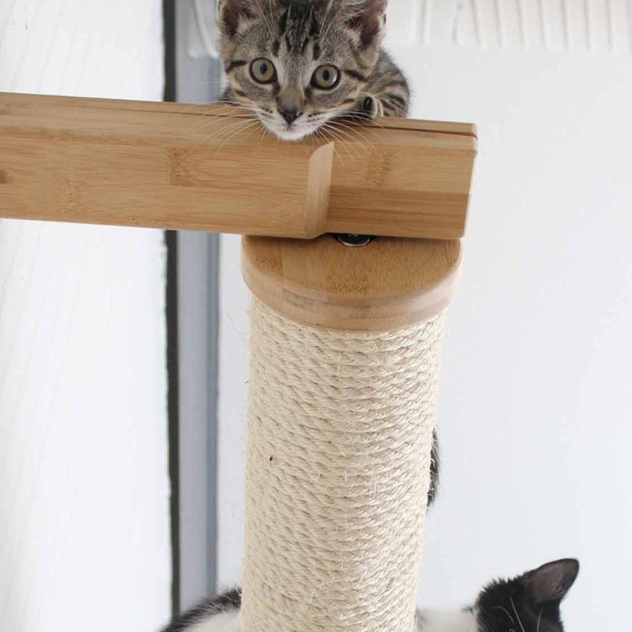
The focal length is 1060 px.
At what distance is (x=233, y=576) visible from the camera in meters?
2.36

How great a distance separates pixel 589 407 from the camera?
2.05m

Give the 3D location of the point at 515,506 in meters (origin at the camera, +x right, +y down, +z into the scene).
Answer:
(0.42, 0.40, 2.17)

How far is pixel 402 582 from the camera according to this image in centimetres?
76

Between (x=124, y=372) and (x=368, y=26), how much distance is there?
23.9 inches

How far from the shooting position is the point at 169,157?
0.62 metres

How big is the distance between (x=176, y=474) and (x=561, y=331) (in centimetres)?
75

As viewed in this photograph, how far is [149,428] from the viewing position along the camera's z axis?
148 centimetres

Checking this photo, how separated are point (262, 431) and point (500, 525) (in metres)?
1.59

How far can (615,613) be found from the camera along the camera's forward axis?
2359mm

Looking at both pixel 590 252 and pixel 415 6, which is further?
pixel 590 252

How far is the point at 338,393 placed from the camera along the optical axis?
2.13 feet

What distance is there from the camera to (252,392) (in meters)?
0.72

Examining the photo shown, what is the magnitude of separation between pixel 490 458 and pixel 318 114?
151 centimetres

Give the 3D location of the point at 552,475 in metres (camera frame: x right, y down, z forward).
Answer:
(0.48, 0.33, 2.13)

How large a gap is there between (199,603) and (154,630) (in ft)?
2.05

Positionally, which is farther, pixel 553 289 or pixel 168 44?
pixel 553 289

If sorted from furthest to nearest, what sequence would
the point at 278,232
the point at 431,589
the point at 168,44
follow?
the point at 431,589 → the point at 168,44 → the point at 278,232

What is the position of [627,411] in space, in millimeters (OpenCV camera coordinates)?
(616, 188, 2053)

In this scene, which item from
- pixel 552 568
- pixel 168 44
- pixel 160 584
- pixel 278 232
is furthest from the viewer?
pixel 160 584

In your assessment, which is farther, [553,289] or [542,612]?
[553,289]

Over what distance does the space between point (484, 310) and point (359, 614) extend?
123 cm

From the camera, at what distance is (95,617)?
45.8 inches
